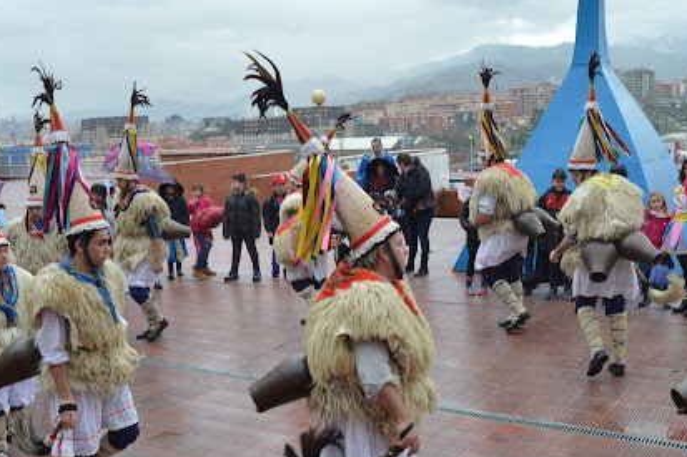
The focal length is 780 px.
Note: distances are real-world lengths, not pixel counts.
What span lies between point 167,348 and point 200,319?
1338 millimetres

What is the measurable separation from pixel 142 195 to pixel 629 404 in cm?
573

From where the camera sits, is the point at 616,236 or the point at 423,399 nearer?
the point at 423,399

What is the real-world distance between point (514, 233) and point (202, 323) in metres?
4.09

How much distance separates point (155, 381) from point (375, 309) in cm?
472

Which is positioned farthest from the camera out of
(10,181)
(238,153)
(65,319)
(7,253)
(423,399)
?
(10,181)

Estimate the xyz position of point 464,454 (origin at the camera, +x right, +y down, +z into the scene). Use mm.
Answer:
(861, 1603, 5452)

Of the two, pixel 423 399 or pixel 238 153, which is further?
pixel 238 153

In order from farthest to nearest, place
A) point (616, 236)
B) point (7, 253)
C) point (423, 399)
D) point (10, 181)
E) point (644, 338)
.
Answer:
1. point (10, 181)
2. point (644, 338)
3. point (616, 236)
4. point (7, 253)
5. point (423, 399)

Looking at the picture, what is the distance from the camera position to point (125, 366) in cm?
452

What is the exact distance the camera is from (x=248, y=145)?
2460 cm

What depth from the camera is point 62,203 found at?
4.48 meters

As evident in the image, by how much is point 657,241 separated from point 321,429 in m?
7.37

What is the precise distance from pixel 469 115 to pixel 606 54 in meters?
3.08

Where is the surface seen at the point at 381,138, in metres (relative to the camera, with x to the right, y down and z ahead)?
(0.65, -1.51, 13.30)

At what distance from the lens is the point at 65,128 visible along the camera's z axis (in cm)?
497

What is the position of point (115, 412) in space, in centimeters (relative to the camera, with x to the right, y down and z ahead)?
(-133, 108, 454)

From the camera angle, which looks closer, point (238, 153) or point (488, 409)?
point (488, 409)

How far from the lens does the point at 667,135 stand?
13.8 m

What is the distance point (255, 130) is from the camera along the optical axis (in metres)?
19.8

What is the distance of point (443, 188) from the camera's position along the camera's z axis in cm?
1917

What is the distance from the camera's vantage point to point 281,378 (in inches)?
148

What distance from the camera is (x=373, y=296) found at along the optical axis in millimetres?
3457
